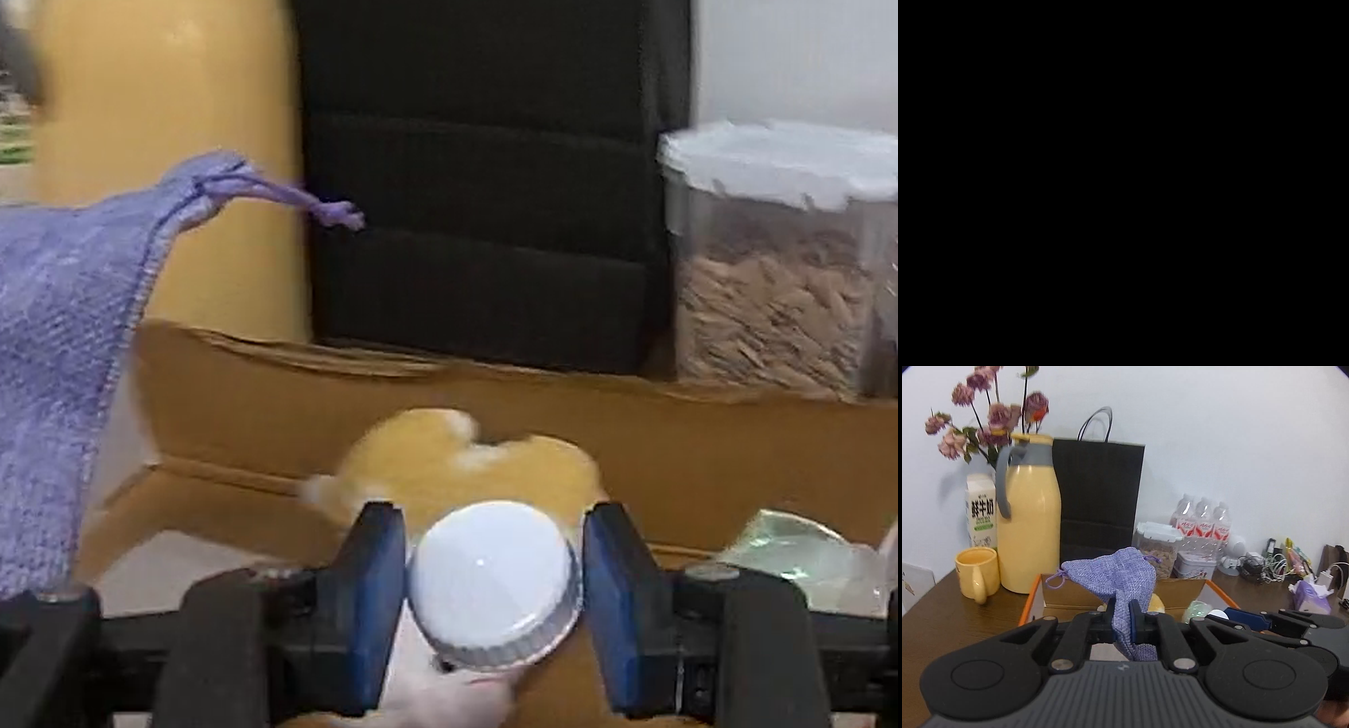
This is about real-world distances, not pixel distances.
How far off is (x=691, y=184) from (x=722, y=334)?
0.251ft

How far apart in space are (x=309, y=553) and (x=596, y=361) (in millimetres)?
210

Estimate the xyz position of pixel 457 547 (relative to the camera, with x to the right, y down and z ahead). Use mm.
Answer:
(1, 27, 144)

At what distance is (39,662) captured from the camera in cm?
7.8

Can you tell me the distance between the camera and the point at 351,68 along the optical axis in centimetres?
53.2

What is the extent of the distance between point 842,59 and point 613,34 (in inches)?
6.21

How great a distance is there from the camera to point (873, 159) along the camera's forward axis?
43.5 cm

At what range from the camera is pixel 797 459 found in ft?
1.09

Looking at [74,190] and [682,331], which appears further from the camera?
[682,331]

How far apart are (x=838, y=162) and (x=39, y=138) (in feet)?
1.23

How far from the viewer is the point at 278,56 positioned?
460 millimetres

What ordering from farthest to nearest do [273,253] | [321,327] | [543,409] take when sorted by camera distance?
[321,327], [273,253], [543,409]

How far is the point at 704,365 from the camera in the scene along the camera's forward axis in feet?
1.58

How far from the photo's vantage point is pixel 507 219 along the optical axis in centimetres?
51.7

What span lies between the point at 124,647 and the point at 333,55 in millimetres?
487

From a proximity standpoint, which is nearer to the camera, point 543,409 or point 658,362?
point 543,409

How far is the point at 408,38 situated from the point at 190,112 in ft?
0.45

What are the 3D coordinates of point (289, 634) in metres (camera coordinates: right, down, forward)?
(-0.016, 0.027, 0.098)

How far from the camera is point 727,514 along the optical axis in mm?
350

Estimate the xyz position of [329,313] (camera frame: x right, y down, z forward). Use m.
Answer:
(-0.071, -0.029, 0.588)

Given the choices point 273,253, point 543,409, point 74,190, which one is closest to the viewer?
point 543,409

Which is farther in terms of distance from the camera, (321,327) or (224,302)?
(321,327)

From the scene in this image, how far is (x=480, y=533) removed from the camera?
0.14 m
